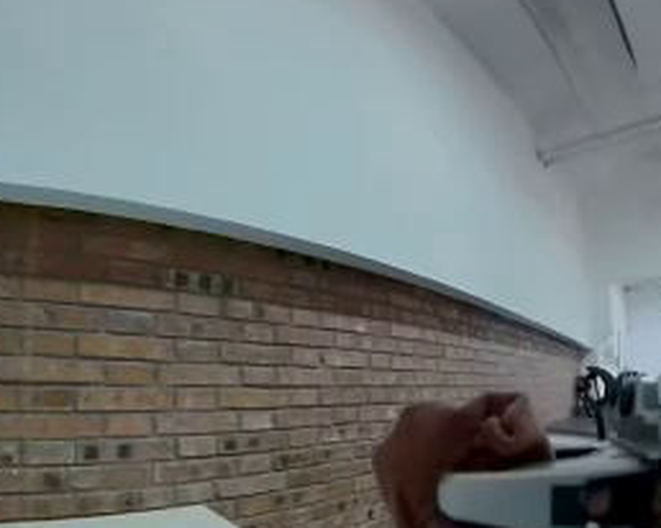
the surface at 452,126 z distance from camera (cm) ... 208
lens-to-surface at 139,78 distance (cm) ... 81
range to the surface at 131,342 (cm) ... 78
